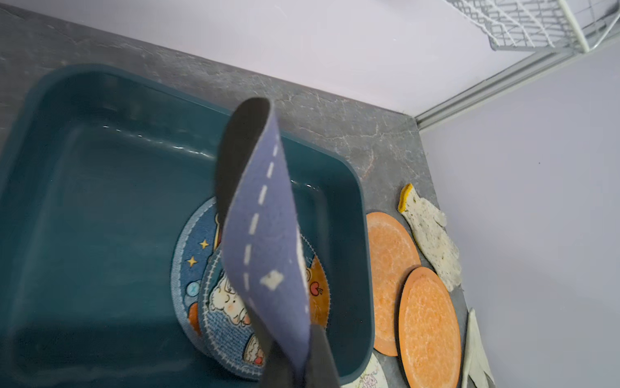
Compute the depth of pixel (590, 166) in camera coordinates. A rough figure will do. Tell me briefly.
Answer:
Along the camera's viewing axis, pixel (590, 166) is 55 cm out.
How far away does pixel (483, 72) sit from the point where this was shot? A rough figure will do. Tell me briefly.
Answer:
Pixel (483, 72) appears at a camera distance of 60 cm.
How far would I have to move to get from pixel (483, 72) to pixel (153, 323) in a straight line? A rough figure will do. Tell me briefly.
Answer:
A string stretched from pixel (483, 72) to pixel (153, 323) would measure 71 cm.
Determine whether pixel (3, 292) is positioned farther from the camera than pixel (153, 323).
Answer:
No.
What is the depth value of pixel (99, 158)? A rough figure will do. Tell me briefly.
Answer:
Pixel (99, 158) lies at roughly 25 cm from the camera.
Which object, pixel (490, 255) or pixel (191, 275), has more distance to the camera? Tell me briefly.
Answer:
Between pixel (490, 255) and pixel (191, 275), the object deeper in the scene is pixel (490, 255).
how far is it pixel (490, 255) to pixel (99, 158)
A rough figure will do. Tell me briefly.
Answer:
The distance of pixel (490, 255) from pixel (99, 158) is about 73 cm.
